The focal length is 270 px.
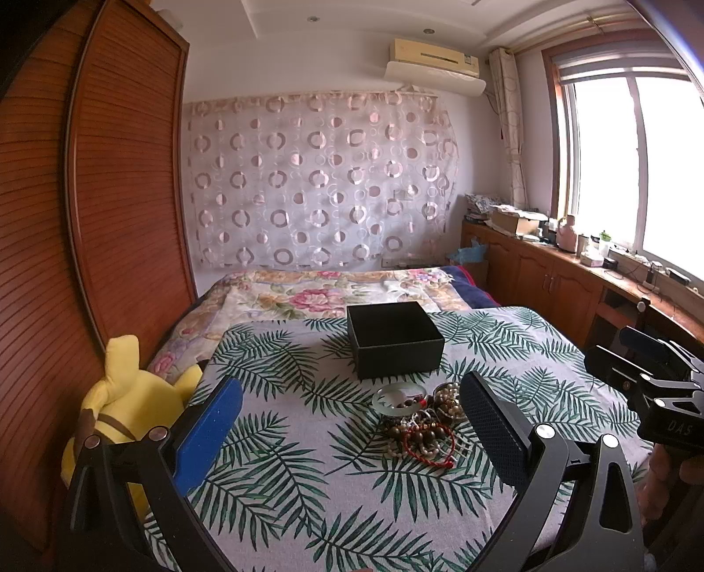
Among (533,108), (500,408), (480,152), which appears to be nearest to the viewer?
(500,408)

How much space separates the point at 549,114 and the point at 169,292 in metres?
2.80

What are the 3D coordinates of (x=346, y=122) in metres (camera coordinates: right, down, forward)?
(-0.043, -1.413, 1.840)

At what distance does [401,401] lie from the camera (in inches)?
13.24

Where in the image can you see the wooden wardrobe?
(110, 198)

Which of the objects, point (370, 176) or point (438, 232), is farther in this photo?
point (438, 232)

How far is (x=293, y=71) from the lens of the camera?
1.60 metres

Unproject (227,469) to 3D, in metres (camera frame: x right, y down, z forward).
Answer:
(-0.138, 0.189, 0.234)

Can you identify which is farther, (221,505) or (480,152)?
(480,152)

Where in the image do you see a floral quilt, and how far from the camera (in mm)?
(330, 291), 1391 mm

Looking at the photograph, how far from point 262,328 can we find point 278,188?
5.933 ft

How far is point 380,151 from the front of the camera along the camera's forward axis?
196.8 cm

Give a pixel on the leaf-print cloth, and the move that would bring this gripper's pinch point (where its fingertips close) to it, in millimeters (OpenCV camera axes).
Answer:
(286, 462), offset (-71, 144, 121)

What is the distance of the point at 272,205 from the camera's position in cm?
204.0

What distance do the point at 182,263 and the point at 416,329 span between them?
122.0 cm

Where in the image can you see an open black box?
(394, 339)

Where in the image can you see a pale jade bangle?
(398, 398)

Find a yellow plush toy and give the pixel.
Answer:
[128, 396]

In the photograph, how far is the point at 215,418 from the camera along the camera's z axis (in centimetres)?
8.5

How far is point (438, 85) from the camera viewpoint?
1.70 m

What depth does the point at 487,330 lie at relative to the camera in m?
0.48

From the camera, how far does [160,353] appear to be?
30.21 inches

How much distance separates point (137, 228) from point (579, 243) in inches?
90.86
